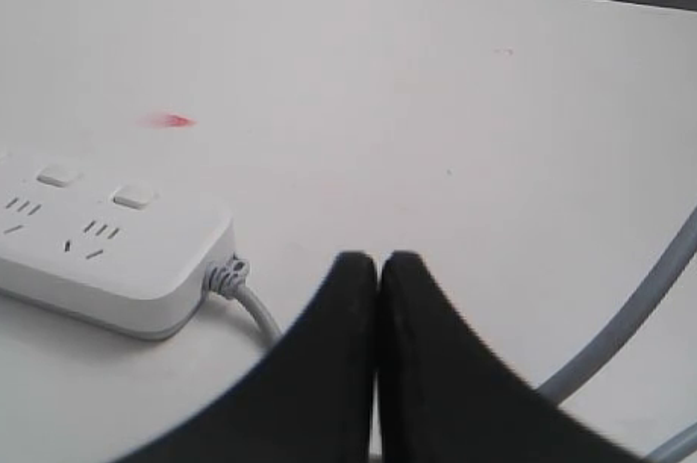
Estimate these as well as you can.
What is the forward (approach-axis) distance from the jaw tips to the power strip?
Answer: 19.2 cm
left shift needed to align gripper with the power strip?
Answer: Yes
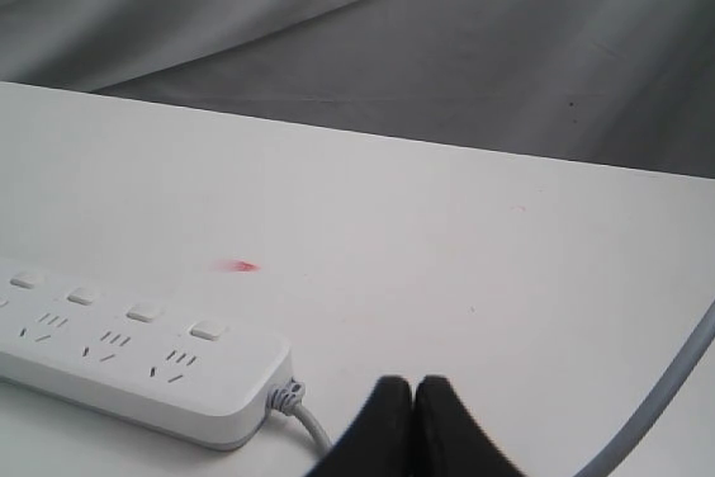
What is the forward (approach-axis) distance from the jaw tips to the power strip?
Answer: 19.2 cm
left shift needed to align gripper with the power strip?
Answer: Yes
